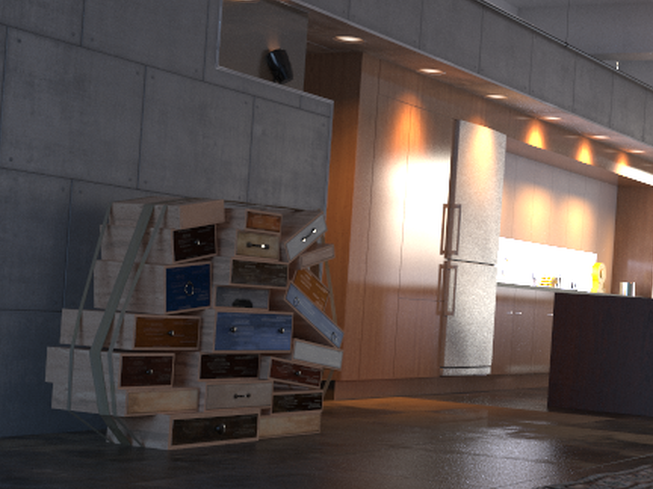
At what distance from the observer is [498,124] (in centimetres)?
1253

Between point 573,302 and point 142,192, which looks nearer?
point 142,192

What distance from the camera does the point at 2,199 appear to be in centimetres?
690

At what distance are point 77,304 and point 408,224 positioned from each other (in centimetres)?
436

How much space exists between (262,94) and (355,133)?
196 centimetres

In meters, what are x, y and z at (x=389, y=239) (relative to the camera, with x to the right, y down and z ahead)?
(0.51, -0.04, 10.94)

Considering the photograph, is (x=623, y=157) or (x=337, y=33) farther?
(x=623, y=157)

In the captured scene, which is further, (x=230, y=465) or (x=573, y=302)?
(x=573, y=302)

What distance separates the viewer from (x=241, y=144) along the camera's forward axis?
847 cm

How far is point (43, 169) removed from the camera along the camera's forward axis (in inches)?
280

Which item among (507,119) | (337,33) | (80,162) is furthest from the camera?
(507,119)

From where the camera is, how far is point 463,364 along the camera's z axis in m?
12.0

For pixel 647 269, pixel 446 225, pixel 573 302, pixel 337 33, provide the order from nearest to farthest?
pixel 337 33 → pixel 573 302 → pixel 446 225 → pixel 647 269

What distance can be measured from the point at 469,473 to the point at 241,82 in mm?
3193

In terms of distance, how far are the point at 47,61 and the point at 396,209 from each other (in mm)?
4426

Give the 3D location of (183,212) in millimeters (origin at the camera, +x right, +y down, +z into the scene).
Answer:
(-706, -161, 6915)

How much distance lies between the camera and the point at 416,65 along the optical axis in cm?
1088

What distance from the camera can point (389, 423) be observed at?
28.7 feet

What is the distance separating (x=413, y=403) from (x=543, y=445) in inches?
111

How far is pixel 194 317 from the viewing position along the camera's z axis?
7.07 metres

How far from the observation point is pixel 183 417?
682 cm

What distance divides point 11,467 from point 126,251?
154 centimetres

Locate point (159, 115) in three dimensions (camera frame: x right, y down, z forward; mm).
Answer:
(-930, -728, 7833)
